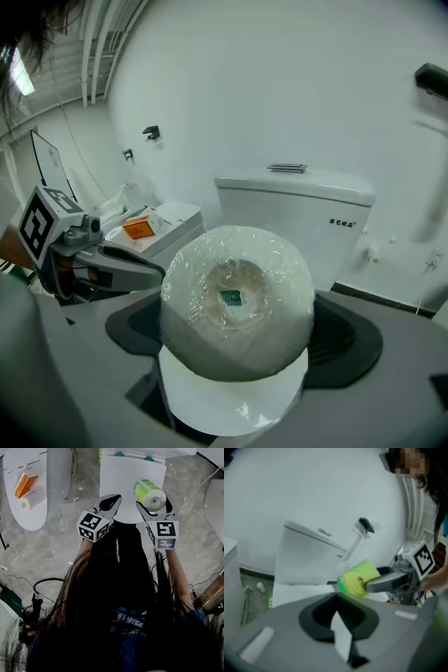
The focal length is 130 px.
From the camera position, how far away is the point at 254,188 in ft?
0.889

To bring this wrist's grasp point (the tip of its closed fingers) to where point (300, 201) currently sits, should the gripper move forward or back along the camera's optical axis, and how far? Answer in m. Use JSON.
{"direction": "forward", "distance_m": 0.113}

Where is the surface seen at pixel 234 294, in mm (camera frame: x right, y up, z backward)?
(6, -41, -70)

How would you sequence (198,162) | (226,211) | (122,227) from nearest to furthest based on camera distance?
(226,211), (122,227), (198,162)

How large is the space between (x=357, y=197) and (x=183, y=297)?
26.4 cm

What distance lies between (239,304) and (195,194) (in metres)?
1.120

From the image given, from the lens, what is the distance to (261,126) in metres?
0.494

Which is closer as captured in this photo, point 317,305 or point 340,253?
point 317,305

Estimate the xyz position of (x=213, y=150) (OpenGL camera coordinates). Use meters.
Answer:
(-0.072, 0.452, -0.748)

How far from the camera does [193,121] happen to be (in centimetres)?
72.0

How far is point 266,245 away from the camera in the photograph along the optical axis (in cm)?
7.4

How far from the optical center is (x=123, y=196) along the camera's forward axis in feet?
4.230

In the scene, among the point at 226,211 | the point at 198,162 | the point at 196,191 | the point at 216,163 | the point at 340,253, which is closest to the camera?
the point at 340,253

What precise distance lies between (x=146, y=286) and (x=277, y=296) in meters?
0.150

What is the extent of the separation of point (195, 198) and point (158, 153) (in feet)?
2.134

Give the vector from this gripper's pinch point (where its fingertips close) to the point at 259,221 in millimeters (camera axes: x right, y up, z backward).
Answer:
(83, 59, -205)

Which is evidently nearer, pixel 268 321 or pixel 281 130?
pixel 268 321

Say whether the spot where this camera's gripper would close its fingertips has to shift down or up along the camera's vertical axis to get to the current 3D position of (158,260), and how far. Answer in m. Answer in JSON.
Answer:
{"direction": "down", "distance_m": 0.123}

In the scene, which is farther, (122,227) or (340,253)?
(122,227)

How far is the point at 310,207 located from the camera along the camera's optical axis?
21.2cm

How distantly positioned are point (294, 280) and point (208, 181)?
936mm

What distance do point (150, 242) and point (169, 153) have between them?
875 millimetres

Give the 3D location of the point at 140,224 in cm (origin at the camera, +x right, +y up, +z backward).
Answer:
(-39.3, -0.2, -57.3)

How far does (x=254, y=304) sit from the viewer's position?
0.063 metres

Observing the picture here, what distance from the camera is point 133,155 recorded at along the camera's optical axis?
5.414 ft

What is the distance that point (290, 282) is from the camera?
0.205 ft

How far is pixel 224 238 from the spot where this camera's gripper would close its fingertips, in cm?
5.1
